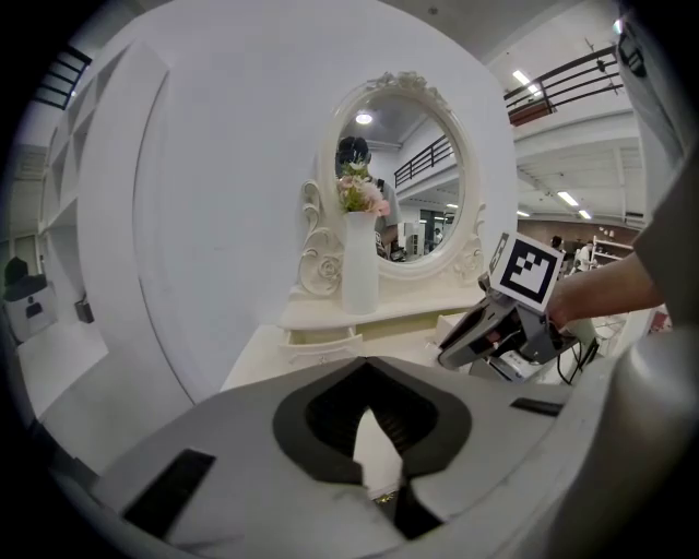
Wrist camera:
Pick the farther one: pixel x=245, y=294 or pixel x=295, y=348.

pixel x=245, y=294

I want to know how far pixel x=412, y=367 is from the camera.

89 millimetres

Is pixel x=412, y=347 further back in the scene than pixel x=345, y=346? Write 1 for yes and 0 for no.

1

